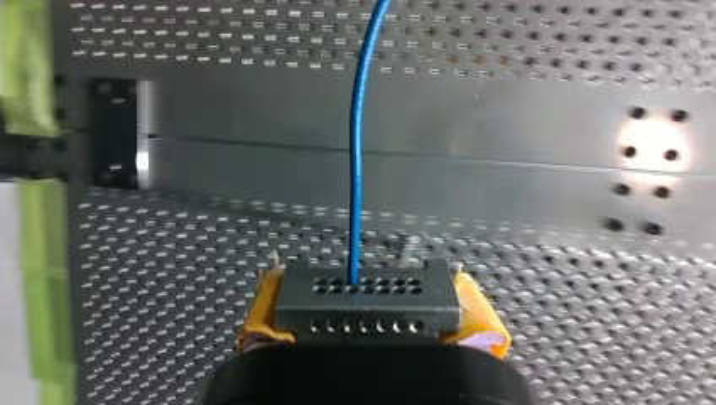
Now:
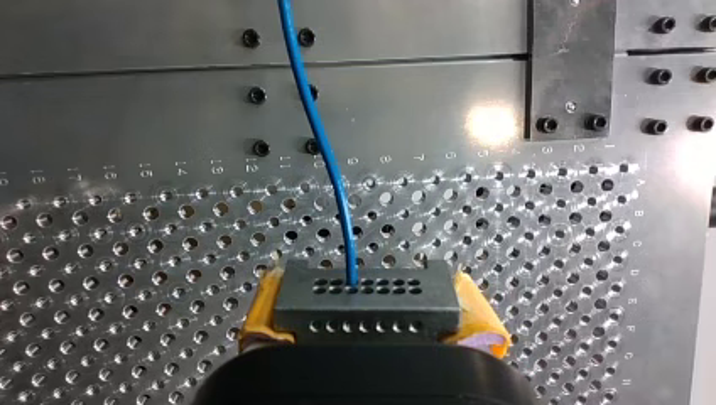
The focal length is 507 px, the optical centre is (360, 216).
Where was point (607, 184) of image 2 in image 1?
out of view
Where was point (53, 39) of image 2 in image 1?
[490, 138]
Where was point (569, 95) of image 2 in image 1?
out of view
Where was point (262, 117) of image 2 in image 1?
[621, 204]
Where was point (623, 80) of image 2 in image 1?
out of view
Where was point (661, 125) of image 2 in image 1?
out of view
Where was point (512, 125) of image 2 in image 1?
out of view
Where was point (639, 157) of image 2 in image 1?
out of view
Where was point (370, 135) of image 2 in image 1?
[701, 227]
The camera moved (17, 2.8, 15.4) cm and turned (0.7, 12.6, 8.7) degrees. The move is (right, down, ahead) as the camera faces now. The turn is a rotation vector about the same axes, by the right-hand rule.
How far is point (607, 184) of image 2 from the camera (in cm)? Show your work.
Same point in image 1: out of view, so can't triangulate
Estimated depth ≈ 32.3 cm
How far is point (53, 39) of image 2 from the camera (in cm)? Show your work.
Same point in image 1: (490, 138)
Lens distortion: small
Without the rotation = (490, 138) rotated by (-0.7, -12.6, -8.7) degrees = (364, 137)
Disparity in x = 364 − 53 = 311 px
Pixels from centre = 364 − 360 = 4 px
Depth = (focal length × move right − pixels from centre × move ahead) ÷ disparity = (507 × 17 − 4 × 15.4) ÷ 311 = (8619 − 61.6) ÷ 311 = 8557.4 ÷ 311 = 27.5 cm
